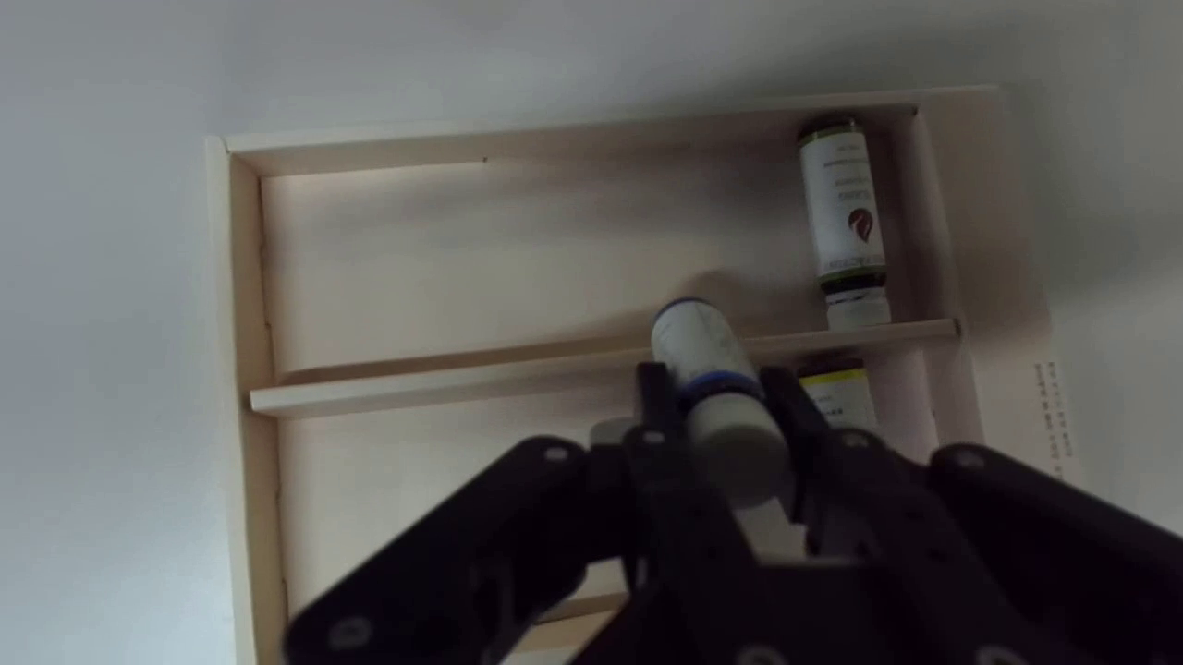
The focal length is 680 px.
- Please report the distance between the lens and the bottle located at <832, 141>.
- 24.7 centimetres
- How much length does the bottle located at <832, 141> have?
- 7.7 centimetres
